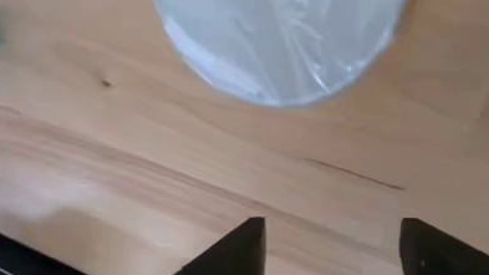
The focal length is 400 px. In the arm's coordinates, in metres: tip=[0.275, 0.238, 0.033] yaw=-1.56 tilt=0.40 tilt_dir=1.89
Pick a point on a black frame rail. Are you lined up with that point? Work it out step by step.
Black frame rail: at (11, 253)
Where the gripper would land: (368, 168)
Offset right in the image ~ -0.207 m
Offset up in the image ~ -0.093 m
Image right, in the arm's axes = (cos(yaw), sin(yaw)) = (cos(-1.56), sin(-1.56)) = (0.011, -1.000)
Image up, in the arm's axes = (-sin(yaw), cos(yaw)) = (1.000, 0.011)
Move = offset right * image right + offset up * image up = -0.207 * (0.011, -1.000) + (-0.093) * (1.000, 0.011) = (-0.095, 0.206) m
Goal = tip + move = (0.275, 0.238) + (-0.095, 0.206) = (0.180, 0.444) m
Length of the move = sqrt((-0.095)**2 + 0.206**2) = 0.227 m
Lined up (within 0.02 m)? 0.227 >= 0.02, so no
